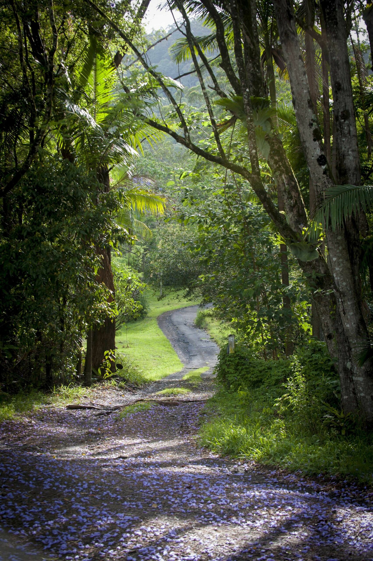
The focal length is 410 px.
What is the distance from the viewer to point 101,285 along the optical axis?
9148mm

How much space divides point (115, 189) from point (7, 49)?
5.41 meters

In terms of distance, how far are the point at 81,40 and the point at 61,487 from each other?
8.65 meters

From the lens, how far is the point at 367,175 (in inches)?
285

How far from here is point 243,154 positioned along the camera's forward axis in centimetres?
994

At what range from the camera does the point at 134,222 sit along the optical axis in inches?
563

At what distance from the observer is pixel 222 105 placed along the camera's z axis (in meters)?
6.35

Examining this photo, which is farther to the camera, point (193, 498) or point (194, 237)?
point (194, 237)

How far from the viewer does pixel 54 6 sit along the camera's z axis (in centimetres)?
741

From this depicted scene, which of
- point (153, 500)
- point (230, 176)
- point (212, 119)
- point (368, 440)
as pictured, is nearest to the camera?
point (153, 500)

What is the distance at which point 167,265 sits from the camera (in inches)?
698

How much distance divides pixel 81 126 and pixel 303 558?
7.59 m

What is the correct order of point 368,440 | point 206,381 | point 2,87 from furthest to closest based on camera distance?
point 206,381, point 2,87, point 368,440

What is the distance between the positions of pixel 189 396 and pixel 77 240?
232 inches

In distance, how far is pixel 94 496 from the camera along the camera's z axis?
13.1 feet

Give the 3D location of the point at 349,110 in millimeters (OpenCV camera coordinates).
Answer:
(2288, -2388, 5750)

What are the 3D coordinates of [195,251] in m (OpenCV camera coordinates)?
(0.19, -0.66, 9.24)

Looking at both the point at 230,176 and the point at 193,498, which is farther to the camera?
the point at 230,176

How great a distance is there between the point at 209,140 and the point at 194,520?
6.95 metres

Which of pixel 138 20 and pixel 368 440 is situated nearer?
pixel 368 440

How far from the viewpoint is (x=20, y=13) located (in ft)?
23.3

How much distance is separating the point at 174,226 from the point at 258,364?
19.4 m

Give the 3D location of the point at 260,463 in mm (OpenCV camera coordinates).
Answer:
(963, 2397, 5363)
